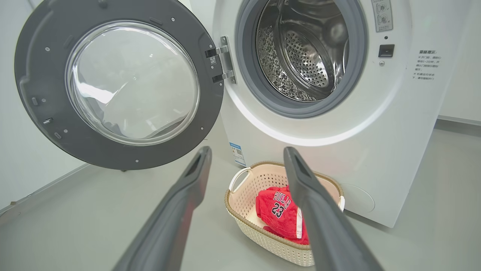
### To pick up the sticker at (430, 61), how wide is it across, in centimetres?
The true width of the sticker at (430, 61) is 2.8 cm.

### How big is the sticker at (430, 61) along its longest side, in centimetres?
Based on the photo, the length of the sticker at (430, 61) is estimated at 4.1 cm.

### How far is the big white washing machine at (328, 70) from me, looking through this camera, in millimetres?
The z-distance from the camera to the big white washing machine at (328, 70) is 657 mm.

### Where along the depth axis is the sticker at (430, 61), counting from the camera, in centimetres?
Relative to the camera, the sticker at (430, 61) sits at a depth of 24.8 cm.

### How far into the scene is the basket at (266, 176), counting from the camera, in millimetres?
The basket at (266, 176) lies at roughly 599 mm from the camera.

